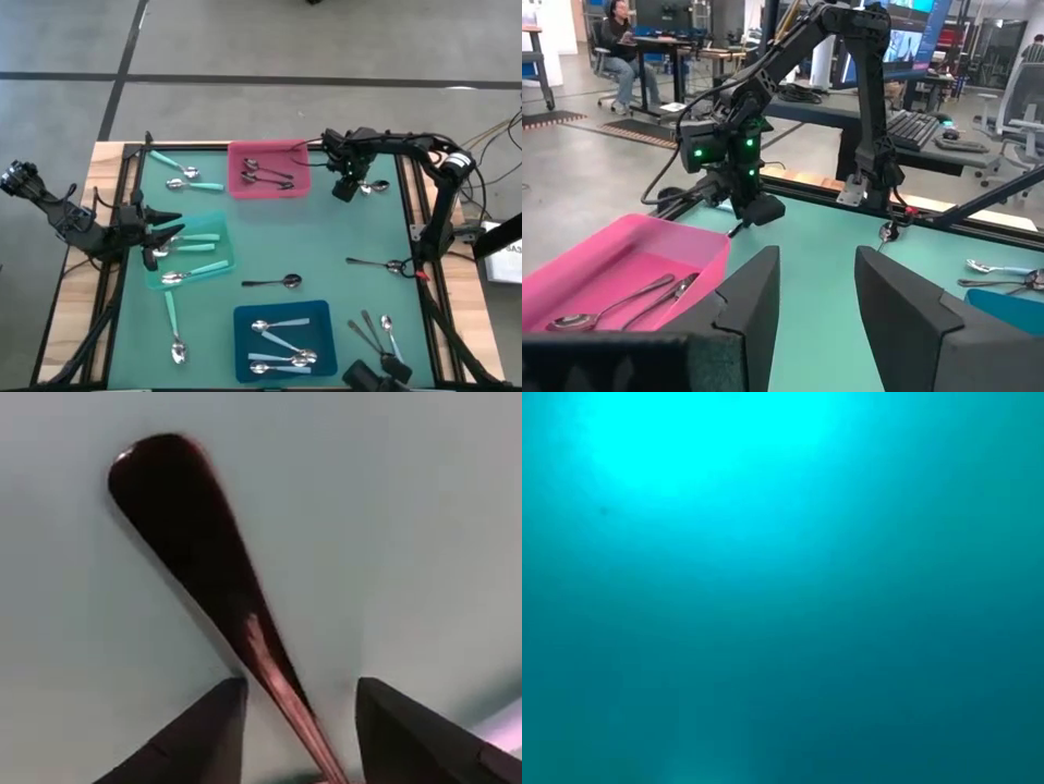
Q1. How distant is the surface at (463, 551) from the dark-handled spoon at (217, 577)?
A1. About 47 mm.

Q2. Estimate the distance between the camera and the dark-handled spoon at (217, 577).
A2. About 90 mm.

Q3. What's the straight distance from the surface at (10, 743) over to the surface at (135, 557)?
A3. About 44 mm.

